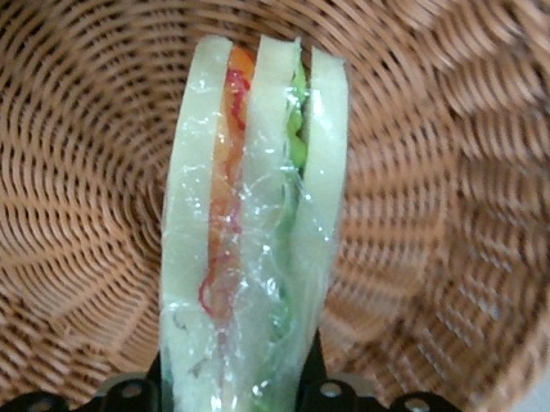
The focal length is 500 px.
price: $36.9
Tell me how far into the scene the sandwich @ (248,302) sits, measured from the camera. Answer in m.
Answer:
~0.125 meters
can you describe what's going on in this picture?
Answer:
a sandwich in clear plastic wrap is held up in front of a round brown woven basket. it has three slices of white bread with red-orange and green fillings between them. parts of a black gripper show at the bottom edge.
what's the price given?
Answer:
$36.9
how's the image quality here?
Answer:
a bit soft and grainy
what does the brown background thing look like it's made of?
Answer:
woven wicker or rattan
